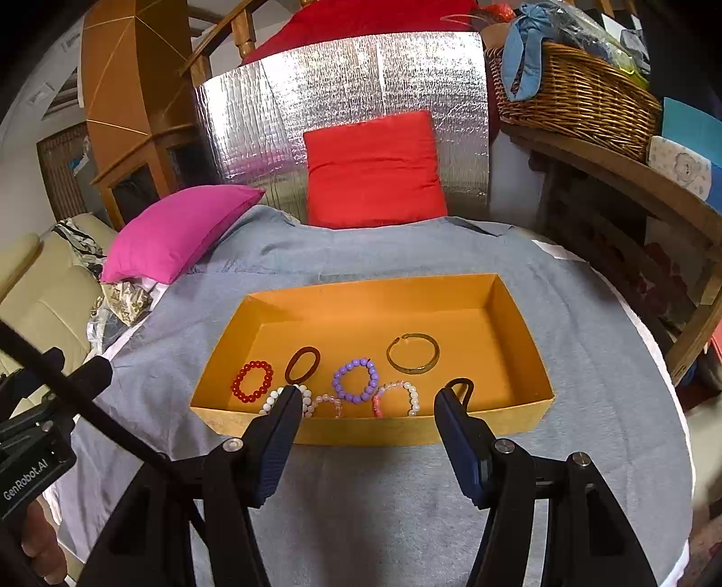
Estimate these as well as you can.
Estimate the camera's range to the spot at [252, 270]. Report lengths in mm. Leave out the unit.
545

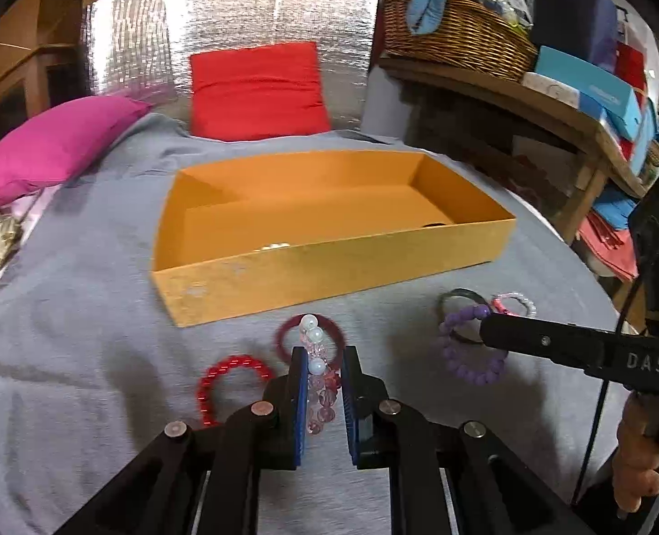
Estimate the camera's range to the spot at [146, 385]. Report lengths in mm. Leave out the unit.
160

